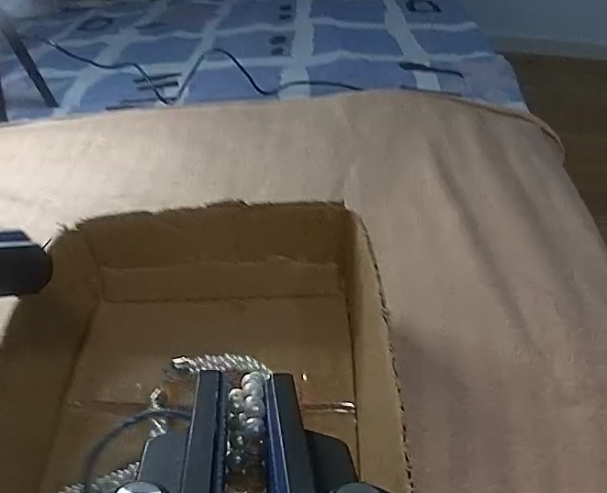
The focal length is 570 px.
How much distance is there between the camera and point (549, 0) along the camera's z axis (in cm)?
147.4

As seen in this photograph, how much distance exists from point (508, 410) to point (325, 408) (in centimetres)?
9.6

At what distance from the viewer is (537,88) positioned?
138.1 cm

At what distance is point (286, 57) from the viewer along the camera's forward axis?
721 millimetres

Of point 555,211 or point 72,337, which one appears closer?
point 72,337

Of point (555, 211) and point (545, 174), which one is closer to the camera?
point (555, 211)

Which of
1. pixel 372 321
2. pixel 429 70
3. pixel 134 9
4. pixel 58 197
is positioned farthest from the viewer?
pixel 134 9

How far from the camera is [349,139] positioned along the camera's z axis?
49.2 centimetres

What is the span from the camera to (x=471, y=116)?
52.6cm

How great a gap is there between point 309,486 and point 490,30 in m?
1.722

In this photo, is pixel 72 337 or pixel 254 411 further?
pixel 72 337

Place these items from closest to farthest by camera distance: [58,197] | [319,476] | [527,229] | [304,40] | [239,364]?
[319,476], [239,364], [527,229], [58,197], [304,40]

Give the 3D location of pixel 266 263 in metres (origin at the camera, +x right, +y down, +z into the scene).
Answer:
(-0.021, 0.010, 0.330)

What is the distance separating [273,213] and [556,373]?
184mm

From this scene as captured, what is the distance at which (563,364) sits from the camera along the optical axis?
0.967ft

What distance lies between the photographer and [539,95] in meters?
1.352

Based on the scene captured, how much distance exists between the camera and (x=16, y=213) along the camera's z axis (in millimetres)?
437

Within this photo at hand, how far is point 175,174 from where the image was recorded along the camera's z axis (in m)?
0.463

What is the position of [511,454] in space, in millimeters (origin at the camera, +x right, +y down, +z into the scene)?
(105, 102, 254)

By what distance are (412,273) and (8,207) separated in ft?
1.120

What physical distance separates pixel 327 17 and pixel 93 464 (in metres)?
0.764

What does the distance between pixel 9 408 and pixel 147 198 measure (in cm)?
23.9

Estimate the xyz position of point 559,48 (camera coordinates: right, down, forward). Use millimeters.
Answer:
(810, -603, 1558)
